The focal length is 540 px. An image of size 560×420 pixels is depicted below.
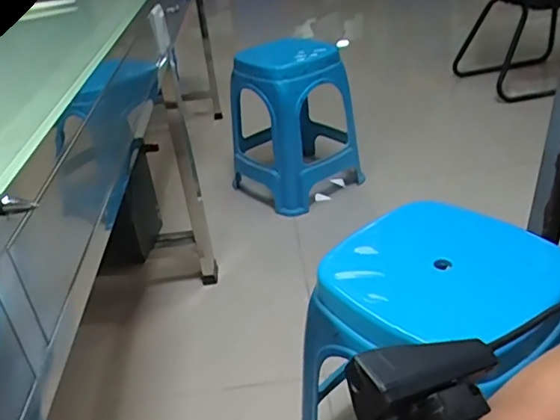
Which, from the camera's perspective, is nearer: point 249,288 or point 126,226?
point 126,226

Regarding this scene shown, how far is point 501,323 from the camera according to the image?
72.7 centimetres

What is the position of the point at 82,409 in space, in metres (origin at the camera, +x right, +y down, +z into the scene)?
(-0.392, 0.396, 1.080)

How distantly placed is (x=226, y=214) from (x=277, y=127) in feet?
1.45

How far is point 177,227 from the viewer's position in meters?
1.38

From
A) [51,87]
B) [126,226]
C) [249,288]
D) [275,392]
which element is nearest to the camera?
[51,87]

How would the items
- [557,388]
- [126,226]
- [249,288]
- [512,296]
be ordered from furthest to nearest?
[249,288], [126,226], [512,296], [557,388]

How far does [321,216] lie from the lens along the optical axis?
171.6 cm

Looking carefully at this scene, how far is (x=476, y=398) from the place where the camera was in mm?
253

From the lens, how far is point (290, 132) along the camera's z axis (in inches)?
60.05

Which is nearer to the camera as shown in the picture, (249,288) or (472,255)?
(472,255)

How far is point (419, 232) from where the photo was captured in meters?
0.77

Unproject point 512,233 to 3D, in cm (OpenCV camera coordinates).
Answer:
(31.4, 3.2, 73.4)

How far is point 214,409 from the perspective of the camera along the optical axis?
1.14 meters

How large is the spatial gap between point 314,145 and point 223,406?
1052 millimetres

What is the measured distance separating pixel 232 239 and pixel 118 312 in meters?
0.65

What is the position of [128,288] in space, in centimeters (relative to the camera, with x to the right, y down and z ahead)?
(-35.8, 18.6, 128.1)

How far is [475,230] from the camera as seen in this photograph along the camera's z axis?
2.480 feet

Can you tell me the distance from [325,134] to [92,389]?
43.97 inches

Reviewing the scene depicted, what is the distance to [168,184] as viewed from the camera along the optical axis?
1330mm

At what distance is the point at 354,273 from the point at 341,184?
1.04 meters

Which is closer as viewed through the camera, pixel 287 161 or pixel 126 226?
pixel 126 226

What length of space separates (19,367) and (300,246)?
1.36 metres
